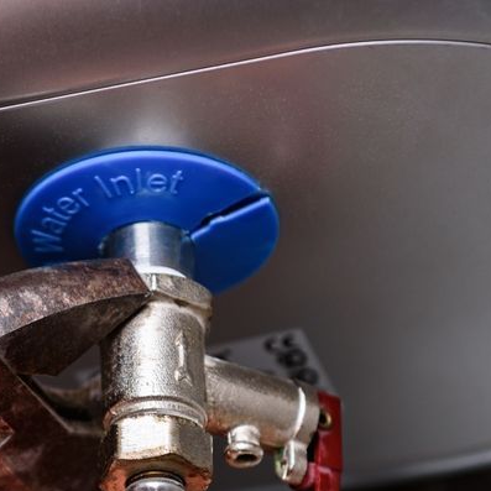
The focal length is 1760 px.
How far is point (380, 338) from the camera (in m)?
0.50
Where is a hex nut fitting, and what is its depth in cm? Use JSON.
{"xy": [156, 452], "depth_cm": 42.0}
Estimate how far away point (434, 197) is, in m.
0.44
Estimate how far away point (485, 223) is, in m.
0.45
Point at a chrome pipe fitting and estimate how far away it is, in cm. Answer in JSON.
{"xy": [157, 367], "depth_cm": 42.8}
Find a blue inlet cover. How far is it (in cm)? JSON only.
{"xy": [150, 196], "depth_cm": 44.1}
